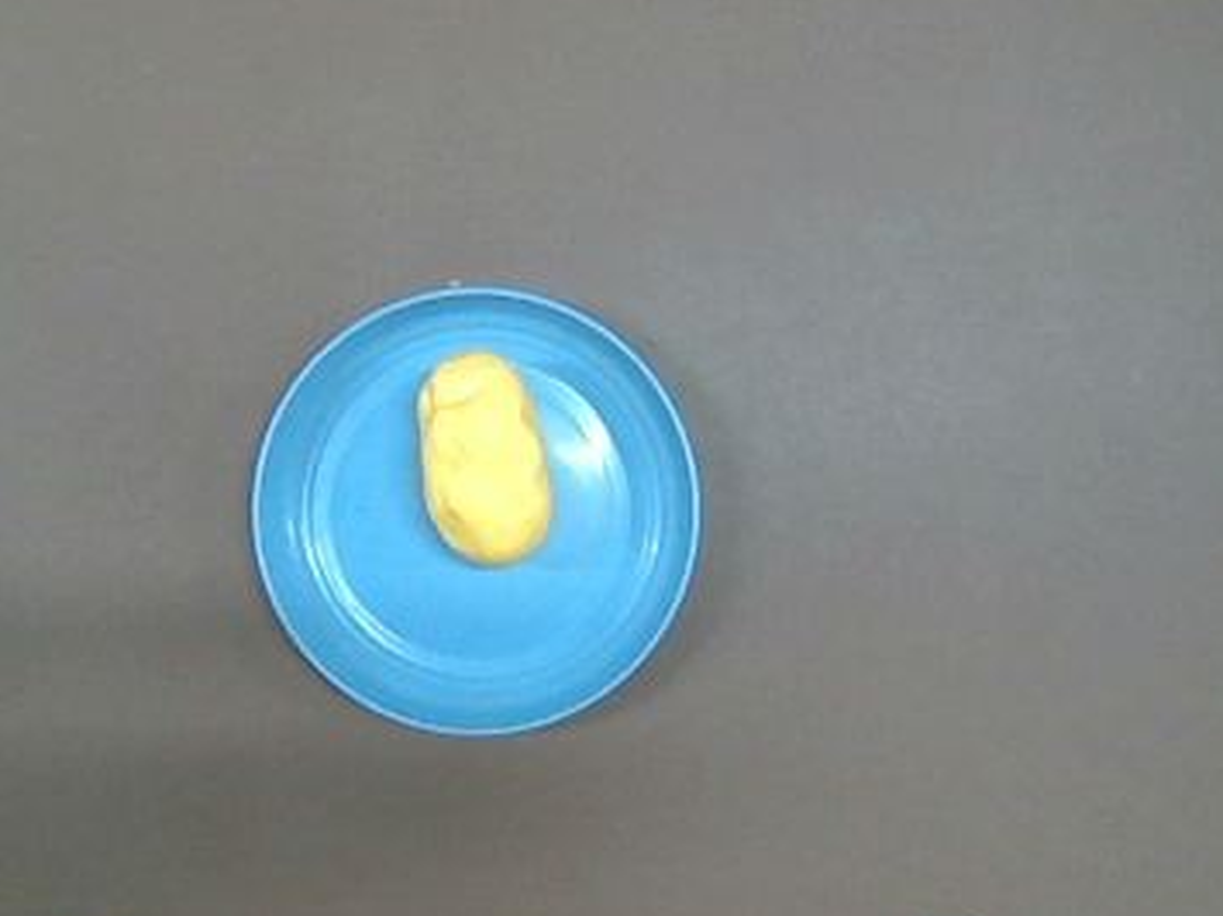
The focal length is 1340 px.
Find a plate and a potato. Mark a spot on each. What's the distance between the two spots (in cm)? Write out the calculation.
Plate: pixel (332, 621), depth ≈ 60.3 cm
Potato: pixel (484, 463), depth ≈ 56.7 cm
Gap in the image plane ≈ 10.1 cm
Depth gap = 60.3 - 56.7 = 3.6 cm
Straight-line distance = √(gap in the image plane² + depth gap²) = √(10.1² + 3.6²) = 10.7 cm
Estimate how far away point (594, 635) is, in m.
0.606
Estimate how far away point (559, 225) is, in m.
0.614
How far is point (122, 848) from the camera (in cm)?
61.7
